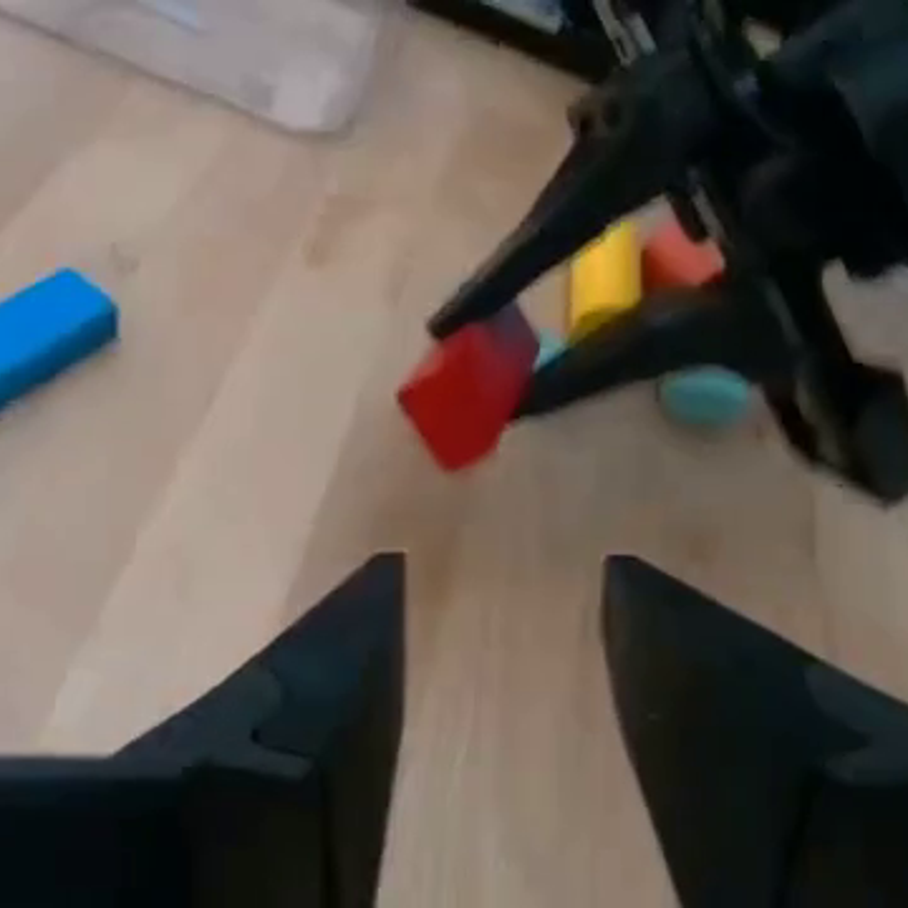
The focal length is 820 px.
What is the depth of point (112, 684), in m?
0.216
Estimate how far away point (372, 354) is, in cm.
30.9
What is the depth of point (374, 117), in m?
0.394
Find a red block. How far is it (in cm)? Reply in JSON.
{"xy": [465, 394], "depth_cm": 20.5}
